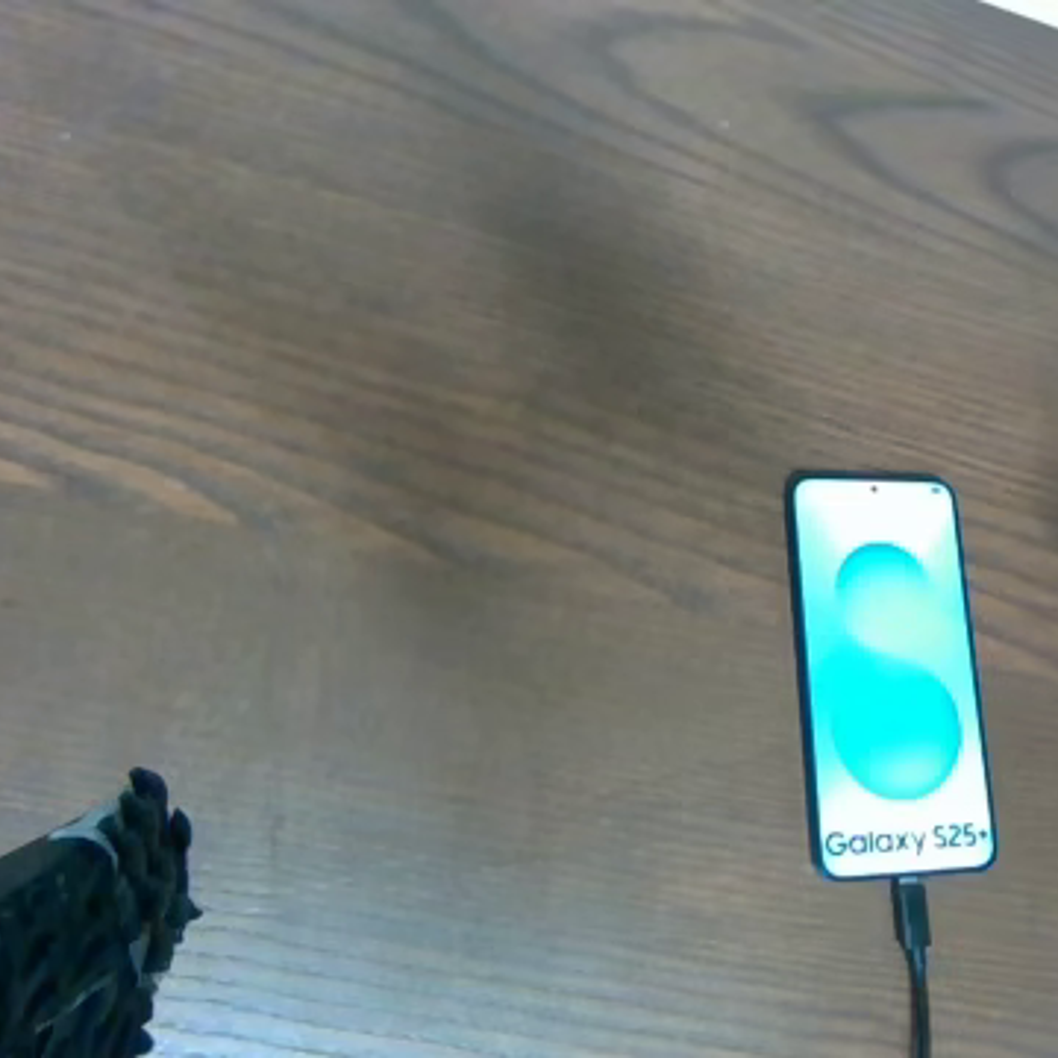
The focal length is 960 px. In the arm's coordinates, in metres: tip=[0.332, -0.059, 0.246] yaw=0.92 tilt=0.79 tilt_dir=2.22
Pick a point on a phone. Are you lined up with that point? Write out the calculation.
Phone: at (900, 792)
Where the gripper would land if it went straight down: (445, 834)
Gap right in the image: about 0.171 m
Gap up in the image: about 0.017 m
Image right, in the arm's axes = (cos(yaw), sin(yaw)) = (cos(0.92), sin(0.92)) = (0.606, 0.796)
Image up, in the arm's axes = (-sin(yaw), cos(yaw)) = (-0.796, 0.606)
Move = gap right * image right + gap up * image up = 0.171 * (0.606, 0.796) + 0.017 * (-0.796, 0.606) = (0.090, 0.146) m
Goal = tip + move = (0.332, -0.059) + (0.090, 0.146) = (0.422, 0.087) m
Distance to move = sqrt(0.090^2 + 0.146^2) = 0.172 m
Lined up (within 0.02 m)? 0.172 >= 0.02, so no
